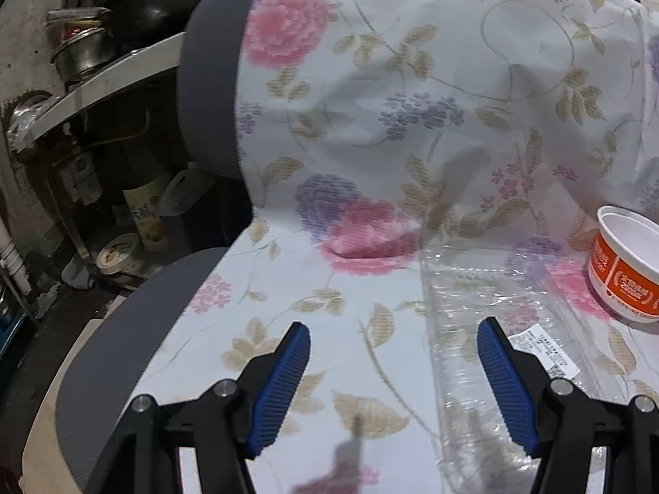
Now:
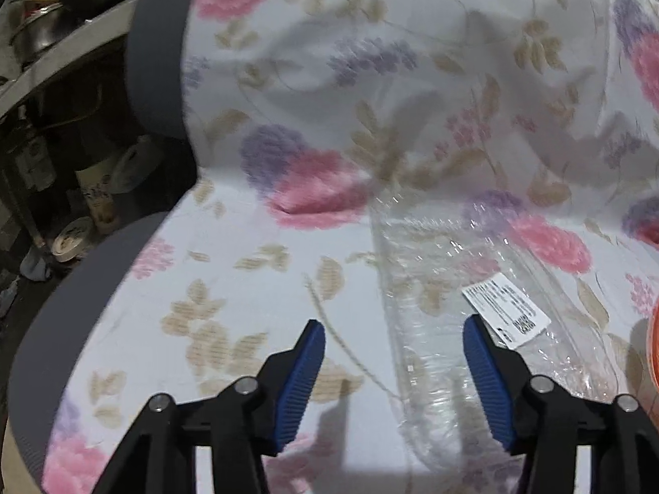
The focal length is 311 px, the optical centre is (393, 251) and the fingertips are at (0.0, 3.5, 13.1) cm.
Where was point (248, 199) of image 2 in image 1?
[303, 241]
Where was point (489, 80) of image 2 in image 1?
[532, 134]
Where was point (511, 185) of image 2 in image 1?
[551, 232]
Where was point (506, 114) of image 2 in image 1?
[548, 165]
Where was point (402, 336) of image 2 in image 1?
[446, 383]
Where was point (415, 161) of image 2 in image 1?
[462, 213]
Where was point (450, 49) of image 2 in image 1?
[495, 105]
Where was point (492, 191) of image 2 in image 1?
[534, 237]
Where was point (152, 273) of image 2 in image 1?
[210, 309]
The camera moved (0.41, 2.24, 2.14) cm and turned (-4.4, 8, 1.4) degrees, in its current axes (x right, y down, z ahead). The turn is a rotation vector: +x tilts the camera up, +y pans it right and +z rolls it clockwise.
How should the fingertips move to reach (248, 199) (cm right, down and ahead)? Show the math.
Match in image 1: (303, 241)
Lens distortion: too large to triangulate
Depth by eye ≈ 31.2 cm
Right of the camera ≈ -15.9 cm
Down from the camera ≈ -5.7 cm
Offset = (right, down, depth) - fingertips = (-15.9, -5.7, 31.2) - (0.0, 3.5, 13.1) = (-15.9, -9.2, 18.1) cm
Is that point where the fingertips would close? no
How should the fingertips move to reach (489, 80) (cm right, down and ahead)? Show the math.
Match in image 1: (532, 134)
Lens distortion: too large to triangulate
Depth by eye ≈ 24.5 cm
Right of the camera ≈ 8.8 cm
Down from the camera ≈ -15.7 cm
Offset = (right, down, depth) - fingertips = (8.8, -15.7, 24.5) - (0.0, 3.5, 13.1) = (8.8, -19.2, 11.4) cm
Is that point where the fingertips would close? no
